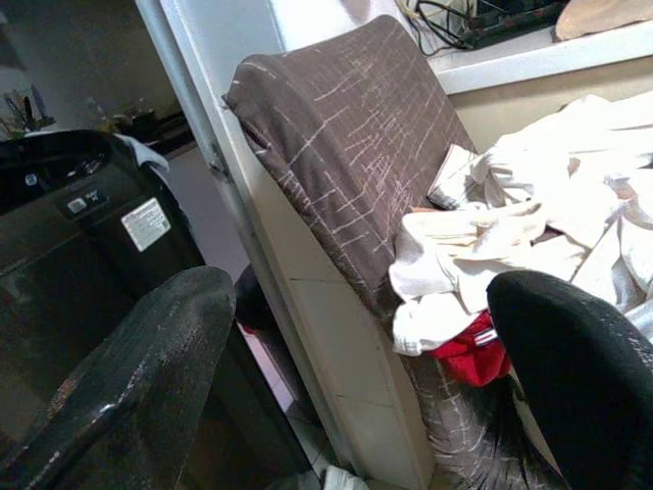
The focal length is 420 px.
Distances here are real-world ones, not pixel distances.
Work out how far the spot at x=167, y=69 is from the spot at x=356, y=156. ~318 millimetres
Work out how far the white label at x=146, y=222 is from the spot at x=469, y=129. ~510 millimetres
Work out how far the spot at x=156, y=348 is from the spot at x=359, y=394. ~789 millimetres
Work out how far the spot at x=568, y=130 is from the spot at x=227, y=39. ~409 millimetres
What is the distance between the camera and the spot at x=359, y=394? 800 millimetres.
